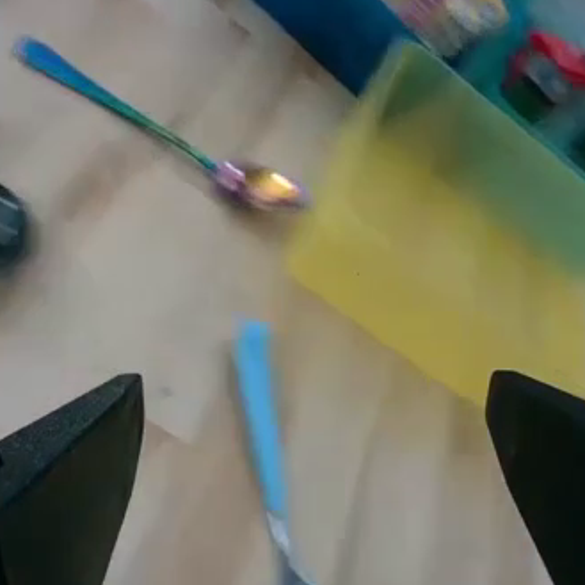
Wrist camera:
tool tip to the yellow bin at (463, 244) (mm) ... 347
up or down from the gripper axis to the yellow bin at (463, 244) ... down
